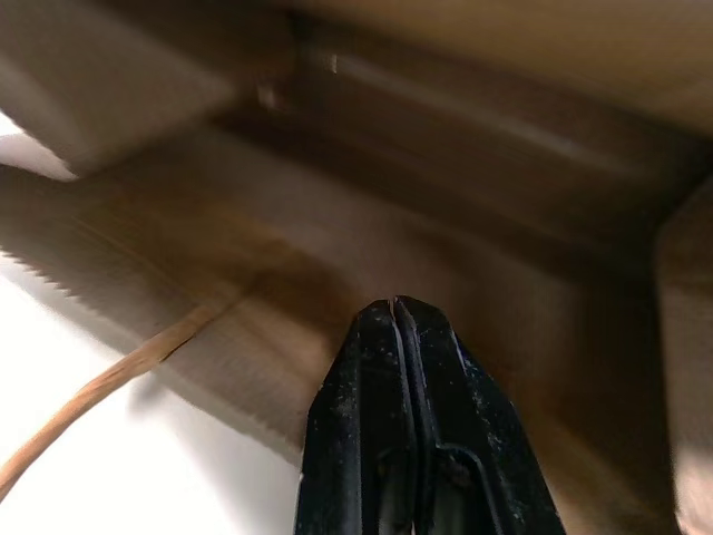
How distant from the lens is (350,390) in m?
0.064

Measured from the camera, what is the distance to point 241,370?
0.092m

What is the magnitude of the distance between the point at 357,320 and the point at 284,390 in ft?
0.077

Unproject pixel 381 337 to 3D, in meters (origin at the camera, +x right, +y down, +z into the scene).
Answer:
(0.005, 0.012, 0.074)

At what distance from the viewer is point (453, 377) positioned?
70 millimetres

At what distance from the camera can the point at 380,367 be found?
6.8 cm

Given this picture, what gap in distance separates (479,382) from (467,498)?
0.018 metres

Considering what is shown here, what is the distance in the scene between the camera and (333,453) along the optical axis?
5.8 centimetres

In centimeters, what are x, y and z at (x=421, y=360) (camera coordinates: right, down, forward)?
(1.2, 1.6, 7.4)

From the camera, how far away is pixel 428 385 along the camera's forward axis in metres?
0.069

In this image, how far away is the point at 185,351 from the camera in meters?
0.092

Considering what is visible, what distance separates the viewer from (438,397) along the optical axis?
0.220 ft

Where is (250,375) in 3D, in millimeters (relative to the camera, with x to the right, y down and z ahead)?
(-21, 22, 91)

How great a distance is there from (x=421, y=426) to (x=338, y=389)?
0.044ft

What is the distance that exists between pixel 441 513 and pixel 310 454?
19mm

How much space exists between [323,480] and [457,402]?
0.076 feet

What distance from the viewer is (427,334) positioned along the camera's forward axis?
80 mm
